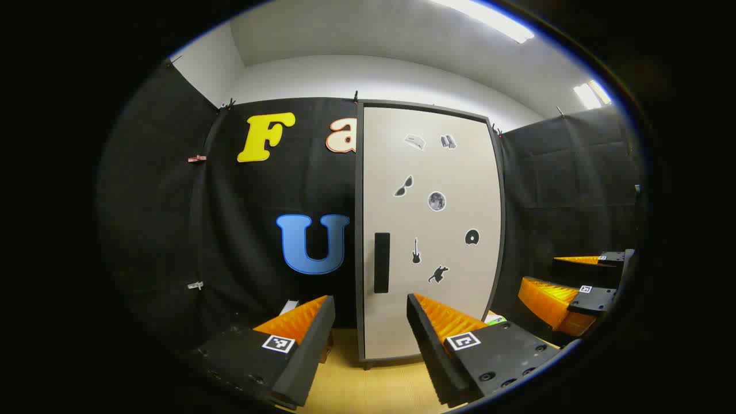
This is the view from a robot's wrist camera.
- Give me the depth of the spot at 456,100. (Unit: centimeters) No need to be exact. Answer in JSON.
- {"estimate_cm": 95}
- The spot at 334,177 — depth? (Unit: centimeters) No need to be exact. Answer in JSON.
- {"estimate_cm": 82}
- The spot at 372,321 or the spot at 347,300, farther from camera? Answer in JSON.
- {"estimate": "spot at 347,300"}
